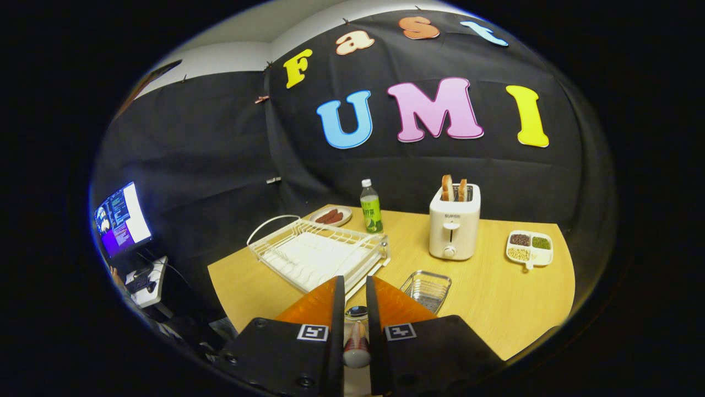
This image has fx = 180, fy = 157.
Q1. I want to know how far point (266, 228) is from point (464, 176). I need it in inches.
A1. 45.4 inches.

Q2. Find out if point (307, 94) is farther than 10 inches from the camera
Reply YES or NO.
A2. YES.

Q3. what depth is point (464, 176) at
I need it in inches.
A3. 23.9 inches.

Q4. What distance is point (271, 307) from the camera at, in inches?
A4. 13.4 inches.

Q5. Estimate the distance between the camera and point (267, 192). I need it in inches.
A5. 42.2 inches.

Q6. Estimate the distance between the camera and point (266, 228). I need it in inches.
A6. 42.0 inches.

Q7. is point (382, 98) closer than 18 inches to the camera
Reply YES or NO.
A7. NO.

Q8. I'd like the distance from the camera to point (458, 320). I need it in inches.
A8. 2.4 inches.

